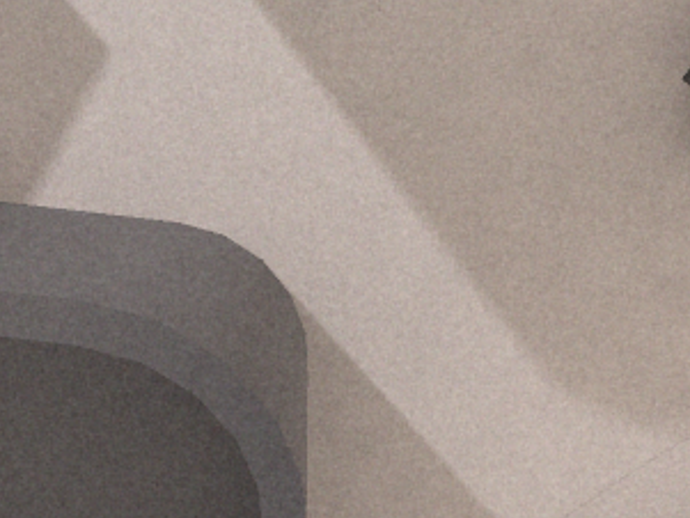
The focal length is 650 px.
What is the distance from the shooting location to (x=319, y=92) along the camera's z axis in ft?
0.464

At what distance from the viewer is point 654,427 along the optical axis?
162 millimetres

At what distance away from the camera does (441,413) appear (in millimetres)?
158

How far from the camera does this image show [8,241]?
0.346ft

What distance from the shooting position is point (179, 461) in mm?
154

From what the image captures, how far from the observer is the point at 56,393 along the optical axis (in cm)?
14.8

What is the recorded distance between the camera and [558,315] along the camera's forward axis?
154mm
